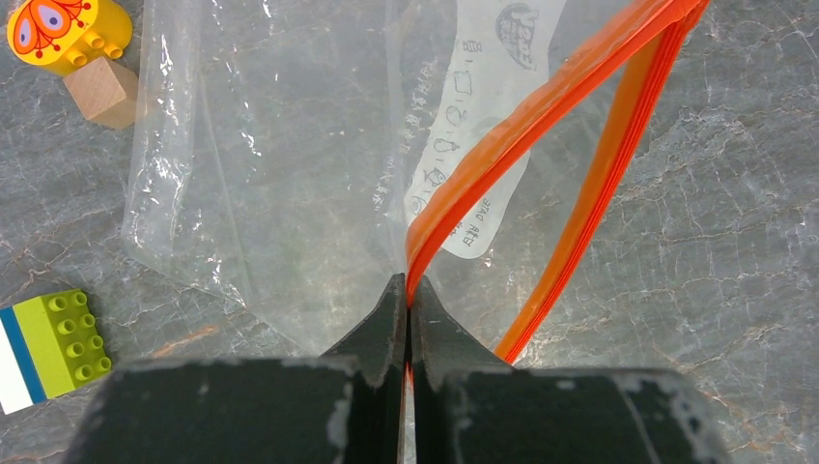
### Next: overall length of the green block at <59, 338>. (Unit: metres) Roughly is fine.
0.06

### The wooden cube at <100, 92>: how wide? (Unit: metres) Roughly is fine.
0.04

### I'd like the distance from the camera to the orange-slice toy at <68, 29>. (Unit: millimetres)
257

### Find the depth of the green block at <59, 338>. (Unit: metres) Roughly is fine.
0.26

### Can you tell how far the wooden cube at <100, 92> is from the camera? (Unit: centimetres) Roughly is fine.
26

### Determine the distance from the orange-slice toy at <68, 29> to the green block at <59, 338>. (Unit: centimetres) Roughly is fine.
19

